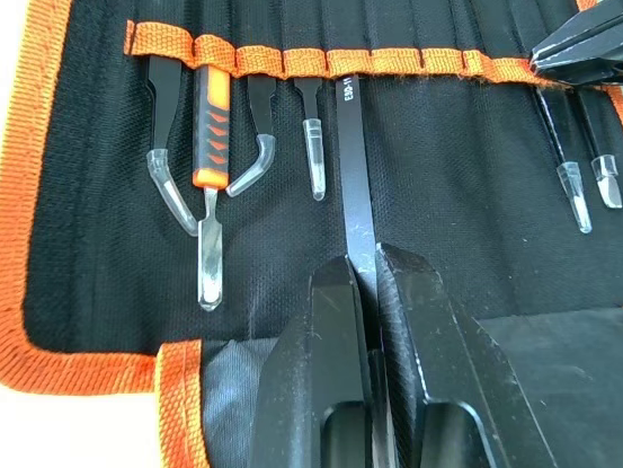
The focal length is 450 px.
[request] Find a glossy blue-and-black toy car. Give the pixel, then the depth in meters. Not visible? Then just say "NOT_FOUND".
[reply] NOT_FOUND
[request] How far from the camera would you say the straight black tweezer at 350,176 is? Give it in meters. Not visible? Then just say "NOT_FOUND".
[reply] 0.134 metres
